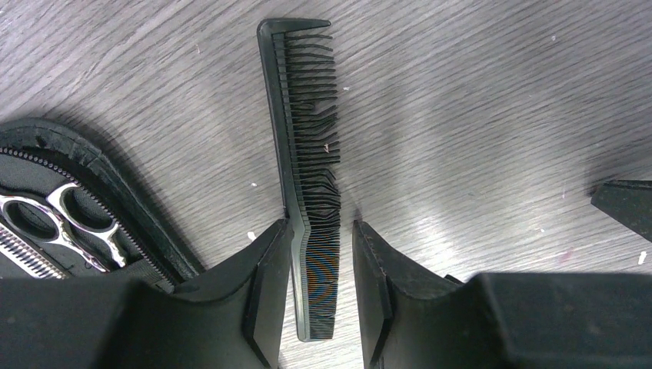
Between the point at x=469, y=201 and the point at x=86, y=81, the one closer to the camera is the point at x=86, y=81.
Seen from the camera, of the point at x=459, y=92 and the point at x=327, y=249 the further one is the point at x=327, y=249.
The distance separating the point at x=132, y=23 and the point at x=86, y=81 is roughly 1.2 inches.
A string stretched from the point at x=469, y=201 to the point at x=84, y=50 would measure 6.3 inches.
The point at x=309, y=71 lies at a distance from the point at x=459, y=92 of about 2.1 inches.
